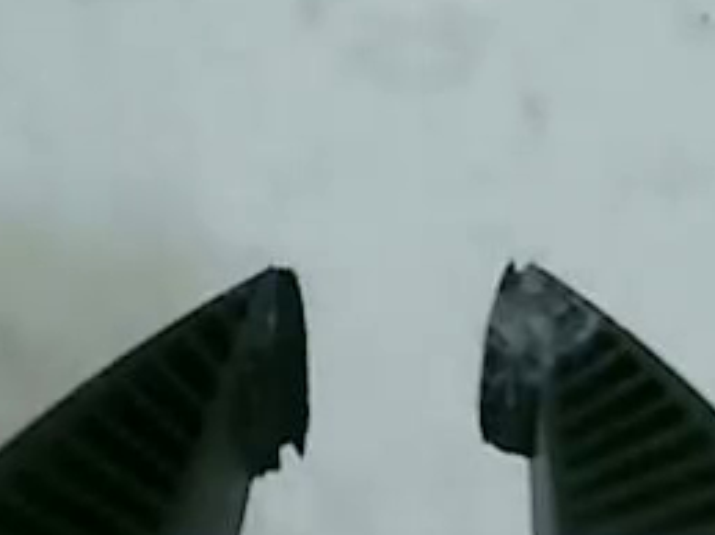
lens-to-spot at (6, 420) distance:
6 inches
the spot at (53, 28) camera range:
7 inches
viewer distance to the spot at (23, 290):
6 inches
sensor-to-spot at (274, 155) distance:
7 inches
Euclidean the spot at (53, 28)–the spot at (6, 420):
2 inches
